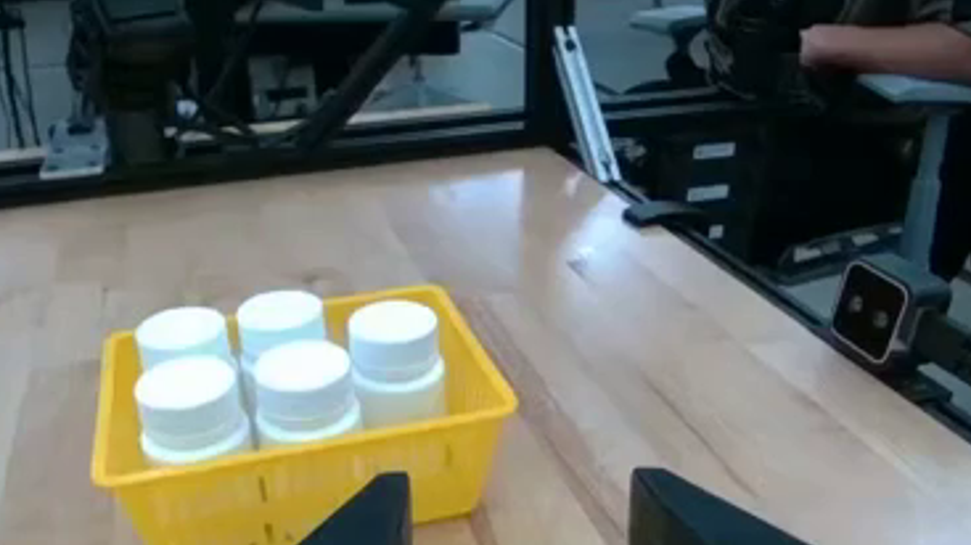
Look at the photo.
> In the photo, is the yellow basket at pixel x=220, y=511 right or left of the round white cap at pixel x=390, y=326?
Options: left | right
left
> Is the round white cap at pixel x=390, y=326 too wide for a parallel gripper with a 50 millimeters stroke?
Options: No | Yes
No
> To head to the yellow basket at pixel x=220, y=511, should the round white cap at pixel x=390, y=326 move down or up in the image?
Options: up | down
down
